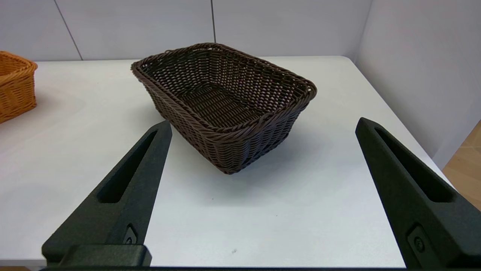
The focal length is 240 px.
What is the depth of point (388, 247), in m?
0.263
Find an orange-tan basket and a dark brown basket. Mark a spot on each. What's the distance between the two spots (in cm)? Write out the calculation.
Orange-tan basket: at (17, 67), depth ≈ 51.4 cm
Dark brown basket: at (231, 99), depth ≈ 49.8 cm
Offset in the image plane ≈ 46.1 cm
Depth offset = 51.4 - 49.8 = 1.6 cm
Distance = sqrt(offset in the image plane^2 + depth offset^2) = sqrt(46.1^2 + 1.6^2) = 46.1 cm
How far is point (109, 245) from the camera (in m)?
0.063
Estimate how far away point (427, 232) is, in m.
0.073
